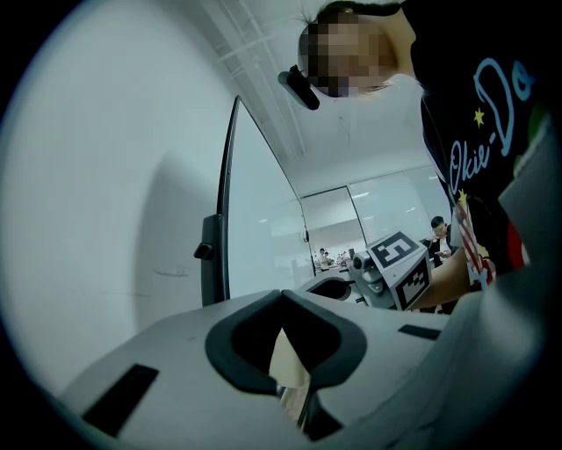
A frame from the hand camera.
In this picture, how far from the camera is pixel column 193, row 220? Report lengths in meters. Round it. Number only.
0.37
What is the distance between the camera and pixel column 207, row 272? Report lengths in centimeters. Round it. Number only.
17
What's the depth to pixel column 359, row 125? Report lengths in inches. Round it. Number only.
63
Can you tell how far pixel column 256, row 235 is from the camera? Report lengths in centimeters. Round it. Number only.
34
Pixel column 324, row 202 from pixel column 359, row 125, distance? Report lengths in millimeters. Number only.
1391
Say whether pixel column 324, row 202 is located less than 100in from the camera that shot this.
yes
